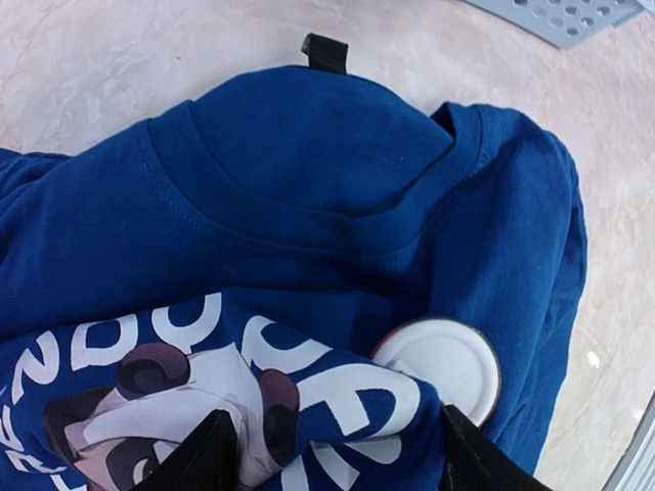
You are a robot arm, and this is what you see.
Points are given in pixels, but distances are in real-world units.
[request] What is the direct line distance between the spot at (176, 274) and the spot at (553, 322)? No need to be exact. Reply in plain English.
[reply] Straight line: 17 centimeters.
[request] What is the distance between the camera and the spot at (361, 145)? No need to be exact. Reply in plain English.
[reply] Roughly 13 centimeters.
[request] Between the spot at (534, 377) and the spot at (176, 274), which is further from where the shot was taken? Reply in plain English.
[reply] Probably the spot at (534, 377).
[request] Tell me the distance from the viewpoint to the spot at (553, 322). No need to be exact. Reply in plain English.
[reply] Its depth is about 15 centimeters.
[request] Depth to the spot at (112, 186), please. No need to be exact. Reply in plain English.
[reply] Estimated at 10 centimeters.
[request] What's the camera depth reading for the spot at (340, 244)? No need to be exact. Reply in plain English.
[reply] Roughly 13 centimeters from the viewpoint.
[request] The spot at (340, 244) is how far from the spot at (361, 145)? No need to be exact. Reply in plain English.
[reply] About 4 centimeters.
